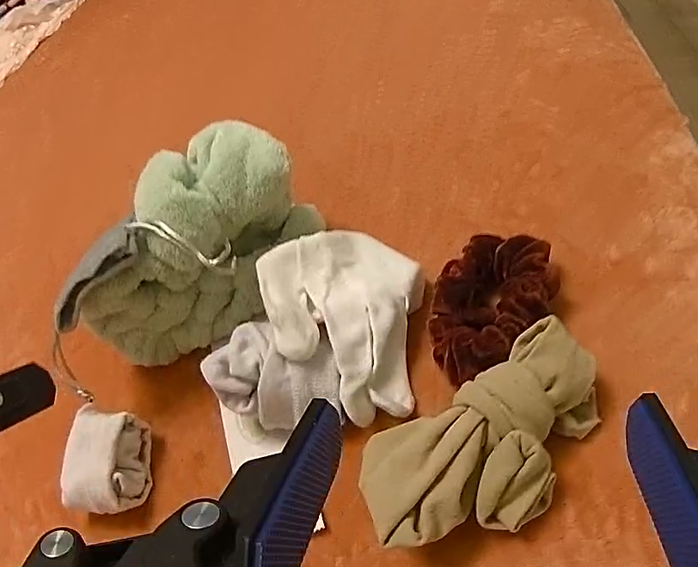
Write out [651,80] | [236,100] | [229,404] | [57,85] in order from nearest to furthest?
[229,404] < [651,80] < [236,100] < [57,85]

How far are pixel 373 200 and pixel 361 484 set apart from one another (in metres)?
0.198

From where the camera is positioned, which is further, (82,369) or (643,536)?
(82,369)

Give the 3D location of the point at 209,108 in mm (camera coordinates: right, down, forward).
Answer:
(-157, -182, 538)

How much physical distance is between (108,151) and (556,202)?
510 mm

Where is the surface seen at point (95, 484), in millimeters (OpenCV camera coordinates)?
(-147, 108, 259)

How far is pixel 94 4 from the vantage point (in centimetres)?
133.7

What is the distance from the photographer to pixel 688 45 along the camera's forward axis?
1096 millimetres

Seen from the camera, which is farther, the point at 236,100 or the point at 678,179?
the point at 236,100

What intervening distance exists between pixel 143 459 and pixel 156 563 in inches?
9.43

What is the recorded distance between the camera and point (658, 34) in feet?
3.812

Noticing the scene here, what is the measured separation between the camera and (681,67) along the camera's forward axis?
1054 millimetres

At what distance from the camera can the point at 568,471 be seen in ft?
0.679

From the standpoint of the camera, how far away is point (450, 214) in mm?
325

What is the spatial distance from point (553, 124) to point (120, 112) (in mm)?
553

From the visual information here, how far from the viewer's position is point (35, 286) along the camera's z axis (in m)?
0.465

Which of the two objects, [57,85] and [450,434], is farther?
[57,85]

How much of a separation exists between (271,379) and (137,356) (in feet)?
0.408

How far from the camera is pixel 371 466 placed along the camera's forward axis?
0.734 feet

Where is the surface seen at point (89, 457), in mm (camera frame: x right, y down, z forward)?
(-153, 96, 268)

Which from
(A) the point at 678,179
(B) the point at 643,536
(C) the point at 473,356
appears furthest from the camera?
(A) the point at 678,179

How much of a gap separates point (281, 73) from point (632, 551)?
1.702ft

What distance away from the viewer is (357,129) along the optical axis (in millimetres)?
415
